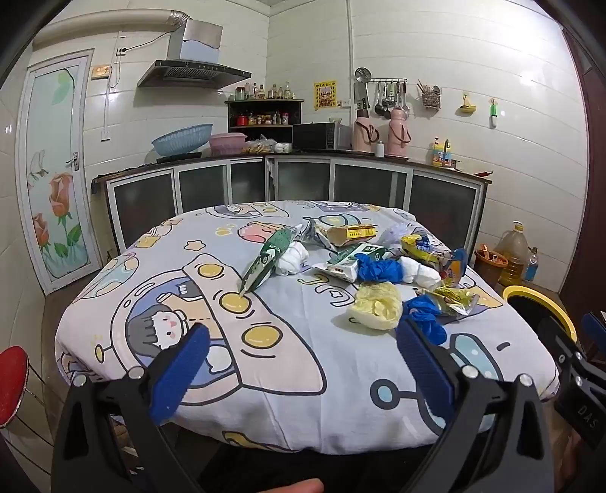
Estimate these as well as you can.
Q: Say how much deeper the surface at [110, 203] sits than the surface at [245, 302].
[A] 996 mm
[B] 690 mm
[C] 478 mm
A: [B]
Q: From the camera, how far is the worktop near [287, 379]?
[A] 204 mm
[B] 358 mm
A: [A]
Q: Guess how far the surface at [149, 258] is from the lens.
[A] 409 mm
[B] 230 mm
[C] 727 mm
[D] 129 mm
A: [A]
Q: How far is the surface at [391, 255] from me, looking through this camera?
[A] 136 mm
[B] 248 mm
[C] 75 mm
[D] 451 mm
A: [D]
